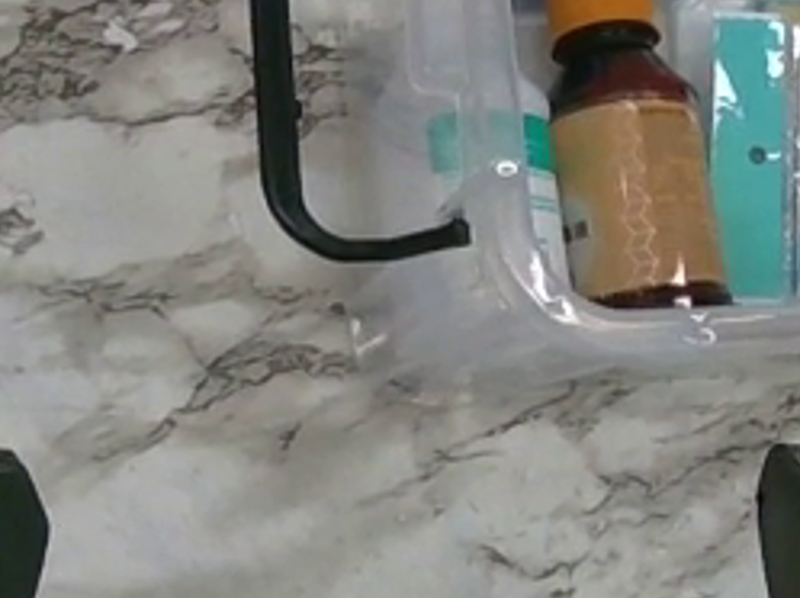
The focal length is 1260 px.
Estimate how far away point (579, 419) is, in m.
0.349
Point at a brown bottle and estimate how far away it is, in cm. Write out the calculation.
Location: (628, 139)
Opposite edges: (557, 153), (700, 129)
Apparent size = √((700 − 557)² + (153 − 129)²) = 145 px
True size ≈ 3.7 cm
Distance = focal length × true size ÷ apparent size = 1260 × 3.7 ÷ 145 = 32.2 cm
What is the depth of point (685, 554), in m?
0.353
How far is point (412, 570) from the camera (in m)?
0.326
